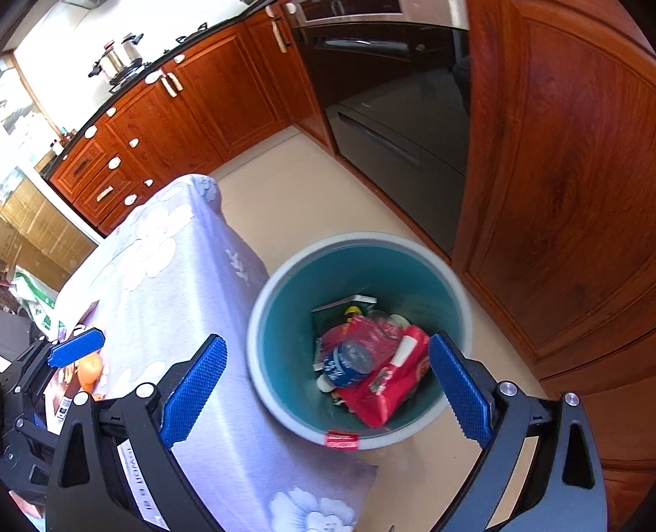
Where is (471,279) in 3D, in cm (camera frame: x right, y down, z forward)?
(33.3, 3.2, 53.9)

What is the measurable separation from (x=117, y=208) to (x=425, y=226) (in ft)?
4.785

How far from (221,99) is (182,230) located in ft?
3.323

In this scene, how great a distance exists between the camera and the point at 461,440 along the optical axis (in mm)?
453

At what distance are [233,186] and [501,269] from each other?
119.1cm

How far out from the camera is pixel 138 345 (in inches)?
9.78

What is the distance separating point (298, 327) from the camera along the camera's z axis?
0.365 meters

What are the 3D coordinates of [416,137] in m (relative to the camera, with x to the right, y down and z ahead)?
(0.166, -0.242, 0.428)

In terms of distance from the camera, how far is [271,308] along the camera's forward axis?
0.296m

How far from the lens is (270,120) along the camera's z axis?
3.835 ft

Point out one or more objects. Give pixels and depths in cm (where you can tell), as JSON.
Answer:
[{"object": "round grey-rimmed teal trash bin", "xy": [264, 330], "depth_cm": 28.1}, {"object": "red-brown wooden cabinets", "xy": [565, 182]}]

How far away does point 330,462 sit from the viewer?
0.292 metres

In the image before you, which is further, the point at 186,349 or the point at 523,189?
the point at 523,189

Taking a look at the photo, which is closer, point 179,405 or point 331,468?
point 179,405

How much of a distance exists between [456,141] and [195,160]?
1.232 metres

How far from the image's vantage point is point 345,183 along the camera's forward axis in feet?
3.202

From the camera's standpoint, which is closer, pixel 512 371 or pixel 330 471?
pixel 330 471

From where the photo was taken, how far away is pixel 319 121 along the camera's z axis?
0.843 meters
